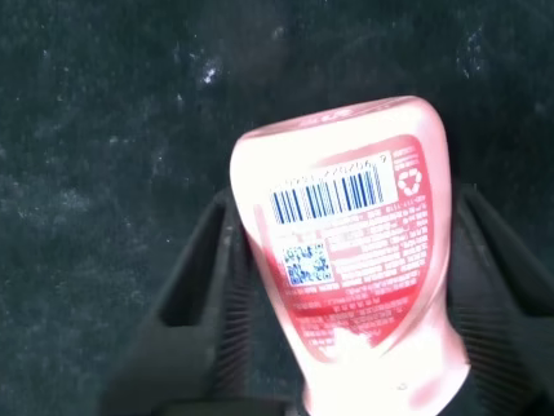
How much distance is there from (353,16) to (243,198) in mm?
55

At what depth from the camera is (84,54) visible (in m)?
0.11

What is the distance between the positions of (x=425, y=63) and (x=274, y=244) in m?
0.06

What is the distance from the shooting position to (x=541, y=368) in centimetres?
6.2

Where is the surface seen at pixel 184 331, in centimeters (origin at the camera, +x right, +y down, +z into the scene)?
(-1.6, 2.2, 7.5)

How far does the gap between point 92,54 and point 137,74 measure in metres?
0.01

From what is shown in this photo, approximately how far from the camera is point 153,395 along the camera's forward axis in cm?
6.5

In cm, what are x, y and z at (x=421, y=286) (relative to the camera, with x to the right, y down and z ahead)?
(3.4, 1.8, 9.6)

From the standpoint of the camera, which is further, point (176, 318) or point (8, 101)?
point (8, 101)

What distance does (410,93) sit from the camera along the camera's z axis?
110mm

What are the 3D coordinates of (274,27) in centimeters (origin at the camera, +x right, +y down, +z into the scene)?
(0.0, -4.6, 10.7)

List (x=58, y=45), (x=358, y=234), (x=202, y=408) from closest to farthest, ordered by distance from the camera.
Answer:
(x=202, y=408) < (x=358, y=234) < (x=58, y=45)

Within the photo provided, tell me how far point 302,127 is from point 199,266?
38 mm

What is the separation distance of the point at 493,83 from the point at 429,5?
0.03 m

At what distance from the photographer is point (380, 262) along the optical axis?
0.09 m

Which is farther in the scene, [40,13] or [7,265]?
[7,265]

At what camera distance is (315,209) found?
0.301 feet

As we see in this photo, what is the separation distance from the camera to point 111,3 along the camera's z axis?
0.11m

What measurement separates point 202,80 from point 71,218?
56 mm

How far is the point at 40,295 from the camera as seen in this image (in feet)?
0.44

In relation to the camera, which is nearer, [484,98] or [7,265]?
[484,98]

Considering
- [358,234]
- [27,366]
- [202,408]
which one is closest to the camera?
[202,408]

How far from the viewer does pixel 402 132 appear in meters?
0.09
